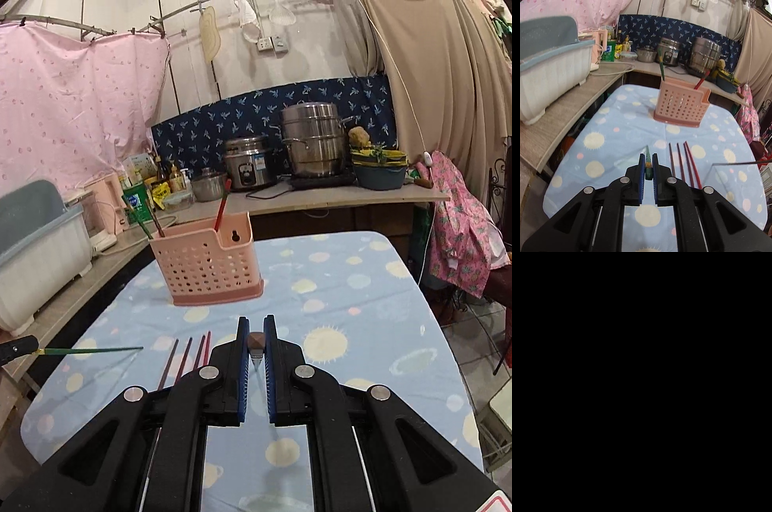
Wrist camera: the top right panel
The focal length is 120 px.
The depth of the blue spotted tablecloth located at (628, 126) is 38.3cm.
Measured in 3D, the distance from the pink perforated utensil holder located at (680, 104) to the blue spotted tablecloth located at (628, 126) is 18.2cm.
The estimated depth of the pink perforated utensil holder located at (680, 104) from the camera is 37.4cm.
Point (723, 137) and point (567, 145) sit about 63.2cm from each other.
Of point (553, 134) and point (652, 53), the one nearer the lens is point (553, 134).
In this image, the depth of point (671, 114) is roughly 41.1cm.
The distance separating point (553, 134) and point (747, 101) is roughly 141.8cm.
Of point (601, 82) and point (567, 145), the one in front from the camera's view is point (567, 145).
